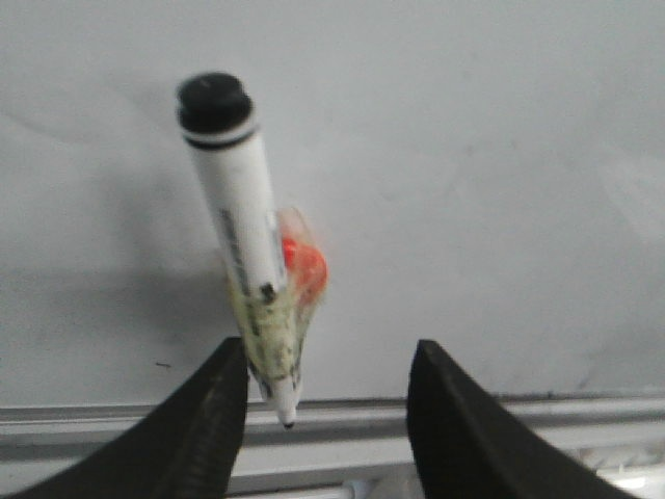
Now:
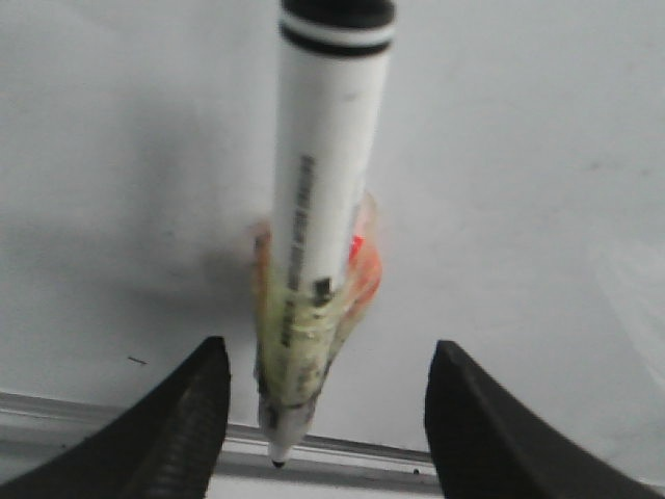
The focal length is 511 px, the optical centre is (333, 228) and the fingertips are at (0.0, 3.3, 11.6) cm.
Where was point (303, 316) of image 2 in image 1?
[260, 313]
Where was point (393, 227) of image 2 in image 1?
[326, 226]
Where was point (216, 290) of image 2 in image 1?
[206, 301]
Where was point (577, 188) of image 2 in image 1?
[461, 168]
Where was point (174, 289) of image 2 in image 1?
[174, 307]
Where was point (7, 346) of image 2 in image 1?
[62, 372]
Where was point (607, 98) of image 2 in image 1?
[457, 99]
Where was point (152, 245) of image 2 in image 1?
[149, 278]
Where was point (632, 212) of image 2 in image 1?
[516, 176]
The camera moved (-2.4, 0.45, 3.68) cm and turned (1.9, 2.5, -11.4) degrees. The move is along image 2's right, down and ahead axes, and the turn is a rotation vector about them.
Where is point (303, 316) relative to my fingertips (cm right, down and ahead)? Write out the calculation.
In image 1: (260, 313)
Lens distortion: small
Corrected for the turn = (260, 313) rotated by (-1.9, -2.5, 11.4) degrees = (219, 313)
Shift in x = 219 − 303 = -84 px
Pixels from centre = 219 − 333 = -114 px
Depth = (focal length × move right − pixels from centre × move ahead) ÷ shift = (511 × (-2.4) − (-114) × 3.68) ÷ (-84) = (-1226.4 − (-419.52)) ÷ (-84) = -806.88 ÷ (-84) = 9.6 cm
Right of the camera = (x − centre x) × depth ÷ focal length = (303 − 333) × 9.6 ÷ 511 = -0.6 cm
Down from the camera = (y − centre y) × depth ÷ focal length = (316 − 228) × 9.6 ÷ 511 = 1.7 cm
From the fingertips = (right, down, depth) − fingertips = (-0.6, 1.7, 9.6) − (0.0, 3.3, 11.6) = (-0.6, -1.6, -2.0) cm
If I closed now, would that point be between the fingertips? no
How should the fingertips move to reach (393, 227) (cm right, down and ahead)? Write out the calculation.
In image 1: (326, 226)
Lens distortion: small
Corrected for the turn = (326, 226) rotated by (-1.9, -2.5, 11.4) degrees = (303, 239)
Shift in x = 303 − 393 = -90 px
Pixels from centre = 303 − 333 = -30 px
Depth = (focal length × move right − pixels from centre × move ahead) ÷ shift = (511 × (-2.4) − (-30) × 3.68) ÷ (-90) = (-1226.4 − (-110.4)) ÷ (-90) = -1116 ÷ (-90) = 12.4 cm
Right of the camera = (x − centre x) × depth ÷ focal length = (393 − 333) × 12.4 ÷ 511 = 1.5 cm
Down from the camera = (y − centre y) × depth ÷ focal length = (227 − 228) × 12.4 ÷ 511 = 0.0 cm
From the fingertips = (right, down, depth) − fingertips = (1.5, 0.0, 12.4) − (0.0, 3.3, 11.6) = (1.5, -3.3, 0.8) cm
If I closed now, would that point be between the fingertips? no
